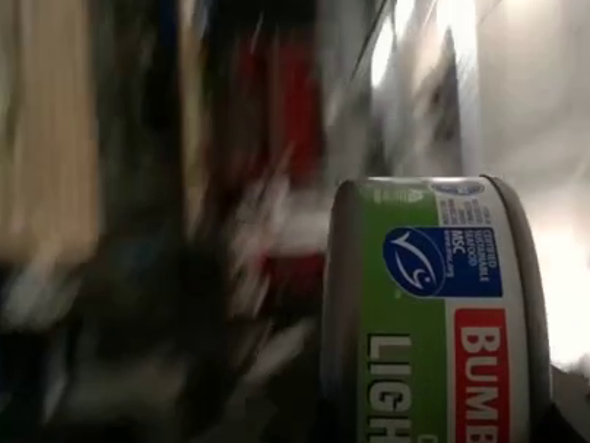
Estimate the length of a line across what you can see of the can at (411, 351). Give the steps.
Real size ~ 3.6 cm
Edges: (322, 351), (548, 351)
Size in pixels = 548 - 322 = 226 px
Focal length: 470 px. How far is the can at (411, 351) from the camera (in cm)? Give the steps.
Depth = focal length * real size / size in pixels = 470 * 3.6 / 226 = 7.5 cm
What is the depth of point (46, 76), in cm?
36.4
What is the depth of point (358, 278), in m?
0.078
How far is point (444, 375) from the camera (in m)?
0.073
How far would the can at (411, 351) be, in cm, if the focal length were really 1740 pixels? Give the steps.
Depth = focal length * real size / size in pixels = 1740 * 3.6 / 226 = 27.7 cm
